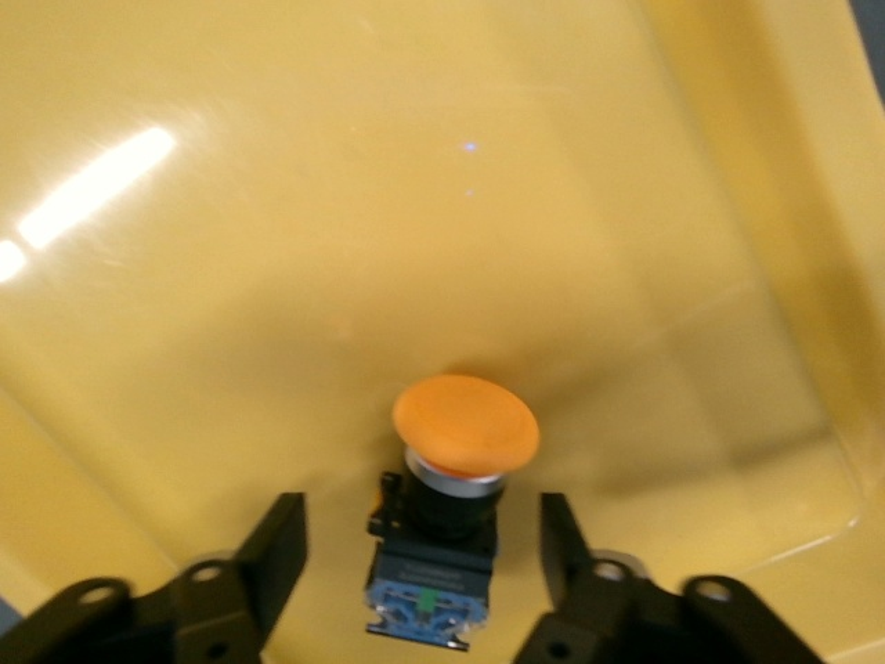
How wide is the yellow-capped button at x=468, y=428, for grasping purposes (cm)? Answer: Something like 3.6 centimeters.
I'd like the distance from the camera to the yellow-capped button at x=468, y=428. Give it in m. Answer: The camera is 0.133 meters from the yellow-capped button at x=468, y=428.
